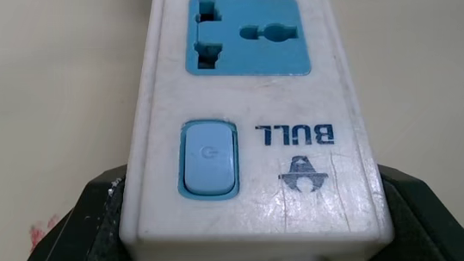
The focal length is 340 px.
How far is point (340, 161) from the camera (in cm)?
7.6
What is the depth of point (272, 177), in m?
0.074
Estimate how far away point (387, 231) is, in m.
0.070
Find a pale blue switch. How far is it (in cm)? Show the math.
Position in the image: (209, 161)
Edges: (184, 158), (234, 158)
Size in the image = 234 - 184 = 50 px
Physical size ≈ 1.1 cm
Depth = focal length * physical size / size in the image = 340 * 1.1 / 50 = 7.5 cm
